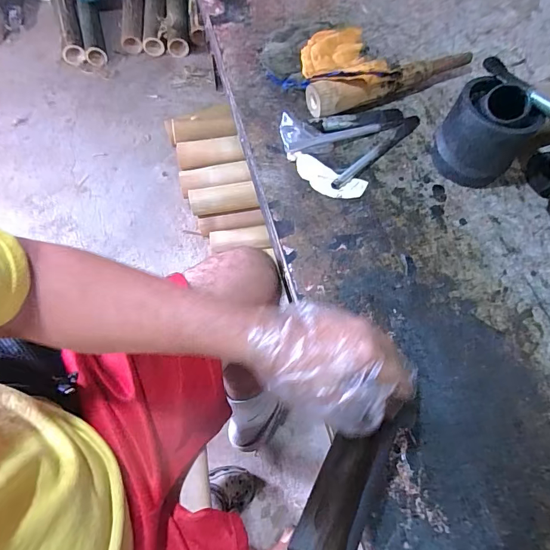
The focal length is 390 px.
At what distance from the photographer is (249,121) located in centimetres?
58.9

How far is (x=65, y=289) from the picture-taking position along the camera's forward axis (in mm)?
330

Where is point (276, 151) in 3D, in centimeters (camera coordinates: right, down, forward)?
(0.2, -18.1, 57.7)

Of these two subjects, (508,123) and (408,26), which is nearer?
(508,123)

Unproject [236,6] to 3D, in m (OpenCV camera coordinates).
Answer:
(-0.070, -0.487, 0.712)

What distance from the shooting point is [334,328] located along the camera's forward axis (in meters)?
0.343

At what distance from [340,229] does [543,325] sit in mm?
267

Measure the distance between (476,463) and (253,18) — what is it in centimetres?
75.4

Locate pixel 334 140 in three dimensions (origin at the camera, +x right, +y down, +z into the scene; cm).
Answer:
(8.6, -19.5, 57.1)

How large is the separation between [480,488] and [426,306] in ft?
0.642

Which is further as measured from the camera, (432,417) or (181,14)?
(181,14)

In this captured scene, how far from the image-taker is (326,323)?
13.76 inches

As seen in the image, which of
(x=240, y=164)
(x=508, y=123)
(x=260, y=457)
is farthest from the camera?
(x=240, y=164)

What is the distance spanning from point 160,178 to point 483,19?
2.932 feet

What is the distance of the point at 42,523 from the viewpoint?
280 millimetres

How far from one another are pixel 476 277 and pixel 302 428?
56.2 cm

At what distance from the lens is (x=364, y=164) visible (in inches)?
21.84

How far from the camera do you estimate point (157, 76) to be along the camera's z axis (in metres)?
1.378

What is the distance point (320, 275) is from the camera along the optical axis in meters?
0.490

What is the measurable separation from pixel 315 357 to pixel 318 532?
5.24 inches

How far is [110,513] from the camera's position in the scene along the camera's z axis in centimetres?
34.9

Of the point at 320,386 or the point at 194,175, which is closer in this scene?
the point at 320,386

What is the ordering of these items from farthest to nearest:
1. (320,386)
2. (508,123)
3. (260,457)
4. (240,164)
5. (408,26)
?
(240,164), (260,457), (408,26), (508,123), (320,386)
